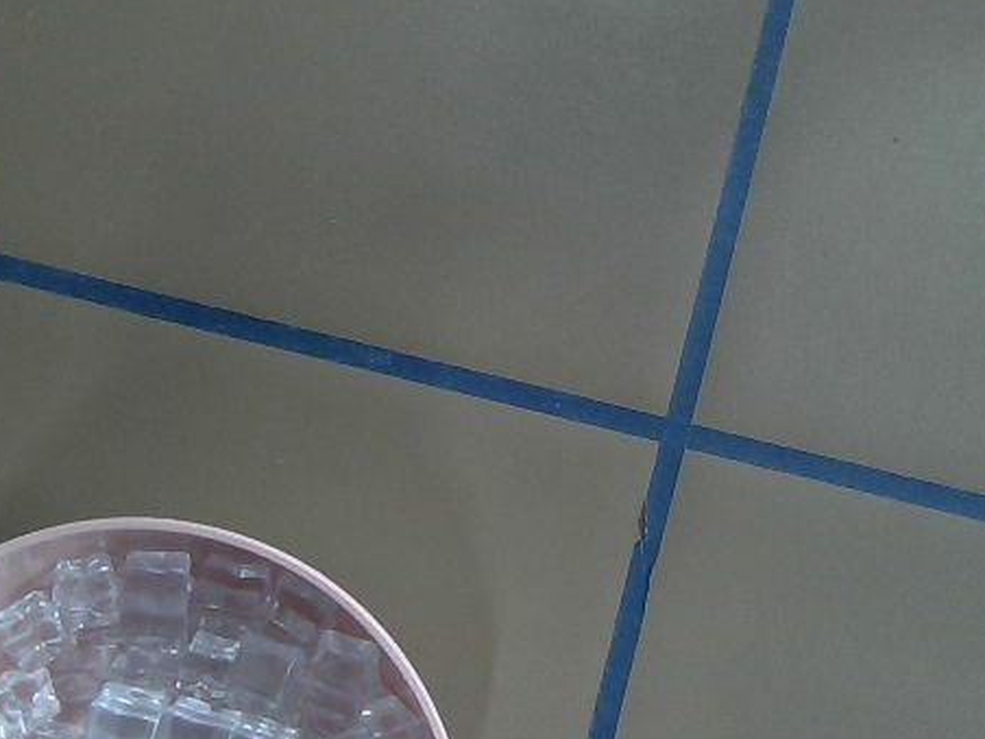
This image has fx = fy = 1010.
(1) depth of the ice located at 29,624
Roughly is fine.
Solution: about 34 centimetres
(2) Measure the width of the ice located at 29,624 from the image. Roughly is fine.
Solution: about 2 centimetres
